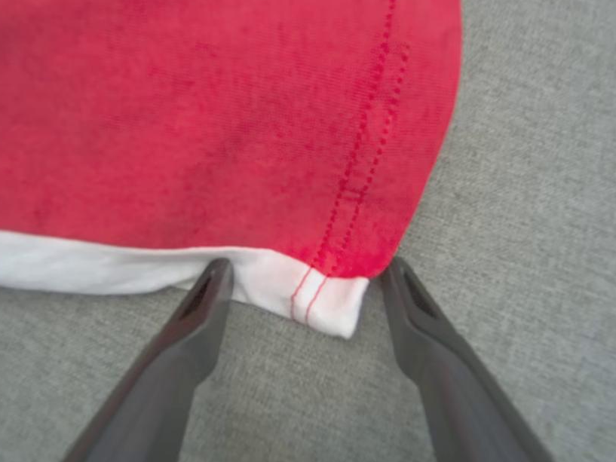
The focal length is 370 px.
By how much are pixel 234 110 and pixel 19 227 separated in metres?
0.071

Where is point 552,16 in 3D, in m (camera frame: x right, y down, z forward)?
(0.082, -0.072, 0.127)

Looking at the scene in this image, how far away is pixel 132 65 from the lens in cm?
11.2

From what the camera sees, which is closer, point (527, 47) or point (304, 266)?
point (304, 266)

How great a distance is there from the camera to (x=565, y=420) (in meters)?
0.091

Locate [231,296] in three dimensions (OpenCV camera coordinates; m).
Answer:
(-0.021, 0.018, 0.099)

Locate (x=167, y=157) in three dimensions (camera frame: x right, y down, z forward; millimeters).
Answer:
(-41, -22, 107)

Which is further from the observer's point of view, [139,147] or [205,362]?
[139,147]

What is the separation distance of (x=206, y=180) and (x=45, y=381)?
0.070 metres

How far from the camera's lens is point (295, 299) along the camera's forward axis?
0.097 metres

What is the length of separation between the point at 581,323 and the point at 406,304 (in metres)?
0.050

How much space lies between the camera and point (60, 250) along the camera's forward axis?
3.97 inches

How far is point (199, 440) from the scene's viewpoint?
9.2cm

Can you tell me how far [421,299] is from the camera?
88 mm

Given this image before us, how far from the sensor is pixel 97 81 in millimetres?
112

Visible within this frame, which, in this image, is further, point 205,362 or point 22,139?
point 22,139

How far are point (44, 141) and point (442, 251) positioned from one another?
122 millimetres

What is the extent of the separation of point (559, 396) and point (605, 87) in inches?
3.73

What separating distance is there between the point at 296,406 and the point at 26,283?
0.273ft

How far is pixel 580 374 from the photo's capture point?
9.4 centimetres

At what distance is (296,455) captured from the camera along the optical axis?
0.297ft
